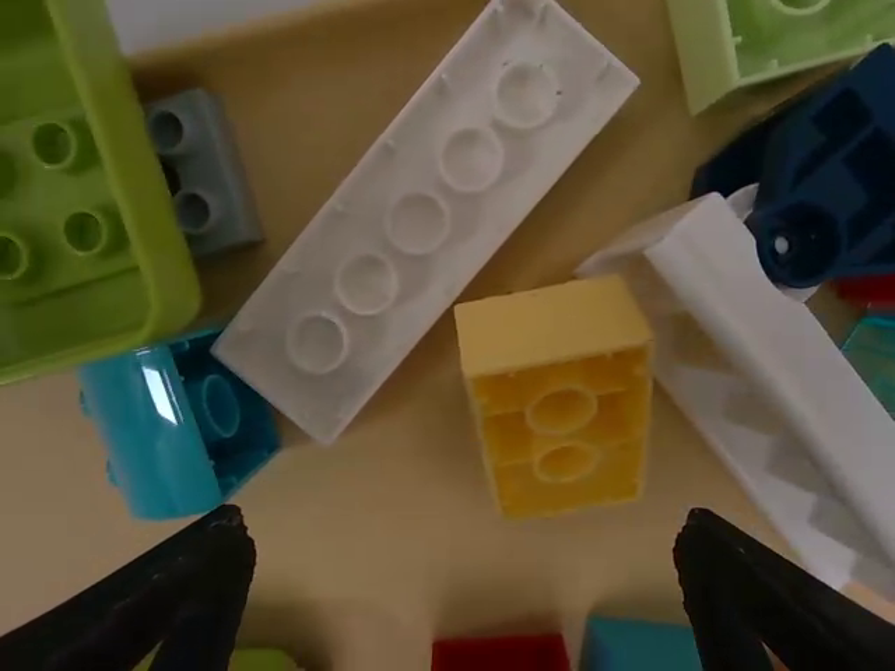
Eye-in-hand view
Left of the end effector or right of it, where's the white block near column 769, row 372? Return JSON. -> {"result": "right"}
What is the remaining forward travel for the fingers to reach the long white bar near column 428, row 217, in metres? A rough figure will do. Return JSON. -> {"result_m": 0.04}
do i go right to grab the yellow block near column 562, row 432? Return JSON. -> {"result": true}
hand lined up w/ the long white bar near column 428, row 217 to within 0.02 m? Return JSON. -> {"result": false}
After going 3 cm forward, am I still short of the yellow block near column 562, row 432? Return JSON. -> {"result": false}
